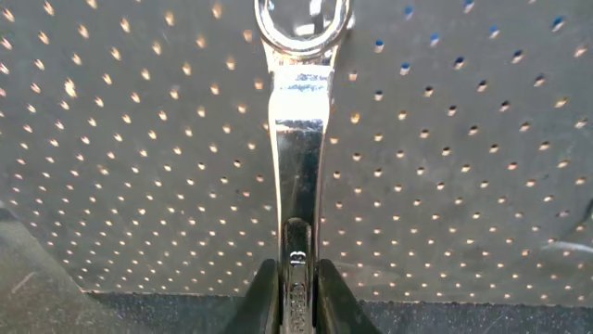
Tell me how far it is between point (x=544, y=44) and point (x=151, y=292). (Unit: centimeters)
The distance from point (x=544, y=44) to point (x=151, y=292) is 36.9 cm.
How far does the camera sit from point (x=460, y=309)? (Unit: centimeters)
As far as I can tell, point (x=460, y=309) is 25.4 cm from the camera.
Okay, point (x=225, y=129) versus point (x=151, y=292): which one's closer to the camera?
Between point (x=151, y=292) and point (x=225, y=129), the nearer to the camera turns out to be point (x=225, y=129).
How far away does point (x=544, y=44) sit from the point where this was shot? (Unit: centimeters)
The estimated depth of point (x=544, y=44) from the camera is 13.8 cm.
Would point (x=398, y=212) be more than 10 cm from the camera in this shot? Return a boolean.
True
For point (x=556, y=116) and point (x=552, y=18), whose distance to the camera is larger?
Between point (x=556, y=116) and point (x=552, y=18), the greater distance from the camera belongs to point (x=556, y=116).
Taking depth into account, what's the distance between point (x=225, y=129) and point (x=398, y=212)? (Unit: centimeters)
Measured point to point, point (x=225, y=129) and point (x=398, y=212) are 13.0 cm apart.
